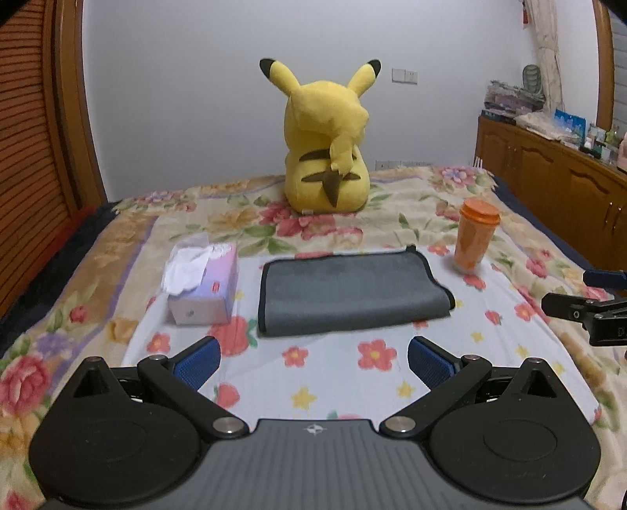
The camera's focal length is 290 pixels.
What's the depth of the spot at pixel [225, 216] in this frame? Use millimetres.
Approximately 775 mm.
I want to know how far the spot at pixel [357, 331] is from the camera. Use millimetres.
I'd estimate 401 mm.
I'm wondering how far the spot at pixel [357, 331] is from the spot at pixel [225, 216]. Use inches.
Around 21.3 in.
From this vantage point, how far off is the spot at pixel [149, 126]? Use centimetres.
Its depth is about 134.3 cm.
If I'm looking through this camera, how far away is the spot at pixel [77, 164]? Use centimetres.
About 113.9 cm from the camera.
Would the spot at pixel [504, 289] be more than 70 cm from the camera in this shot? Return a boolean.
false
